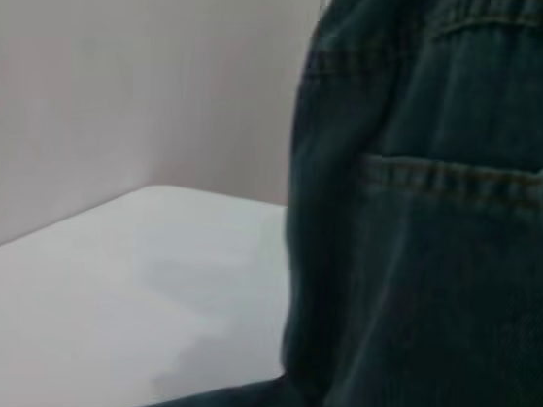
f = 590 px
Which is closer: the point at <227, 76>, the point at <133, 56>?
point at <133, 56>

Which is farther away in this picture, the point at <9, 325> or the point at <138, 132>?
point at <138, 132>

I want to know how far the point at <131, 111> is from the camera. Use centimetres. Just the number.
63.8

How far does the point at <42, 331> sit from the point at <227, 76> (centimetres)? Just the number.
52.8

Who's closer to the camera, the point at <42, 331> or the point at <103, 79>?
point at <42, 331>

